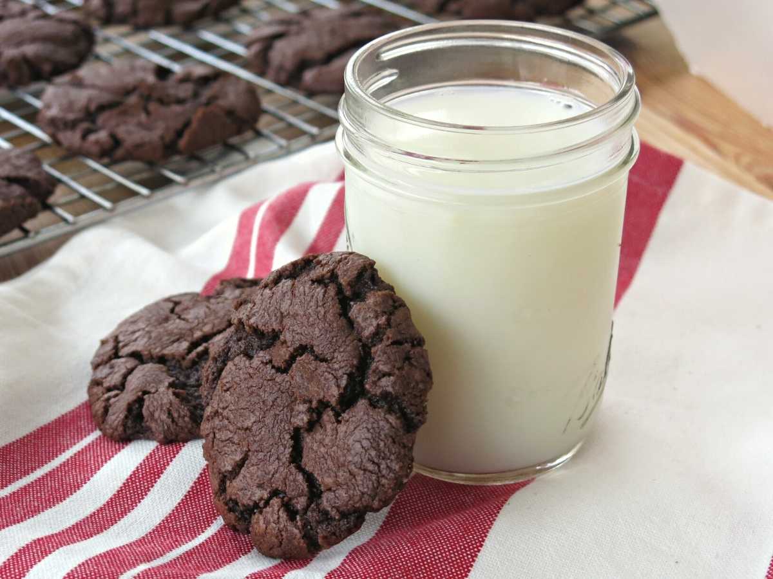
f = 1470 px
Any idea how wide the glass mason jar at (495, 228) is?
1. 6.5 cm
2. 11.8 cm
1. 6.5 cm

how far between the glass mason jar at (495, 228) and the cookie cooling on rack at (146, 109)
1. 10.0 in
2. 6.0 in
1. 10.0 in

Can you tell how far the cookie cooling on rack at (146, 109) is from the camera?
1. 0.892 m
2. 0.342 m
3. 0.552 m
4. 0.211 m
3. 0.552 m

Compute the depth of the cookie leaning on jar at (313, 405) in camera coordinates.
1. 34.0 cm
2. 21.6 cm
1. 34.0 cm

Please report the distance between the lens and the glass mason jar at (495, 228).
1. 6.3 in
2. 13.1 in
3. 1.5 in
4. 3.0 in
2. 13.1 in

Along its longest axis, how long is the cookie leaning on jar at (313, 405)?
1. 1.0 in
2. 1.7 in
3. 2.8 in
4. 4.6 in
3. 2.8 in

